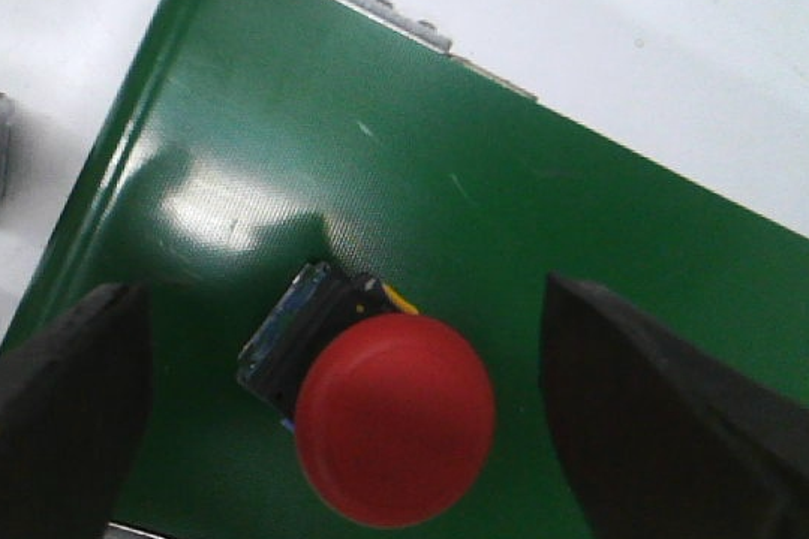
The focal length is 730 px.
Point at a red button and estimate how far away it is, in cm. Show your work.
Location: (396, 402)
Endpoints: (394, 315), (394, 526)
Apparent span = 526 - 315 = 211 px
True span ≈ 3.7 cm
Distance = focal length × true span / apparent span = 730 × 3.7 / 211 = 12.8 cm
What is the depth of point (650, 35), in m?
0.31
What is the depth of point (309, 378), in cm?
13.6
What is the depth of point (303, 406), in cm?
13.4
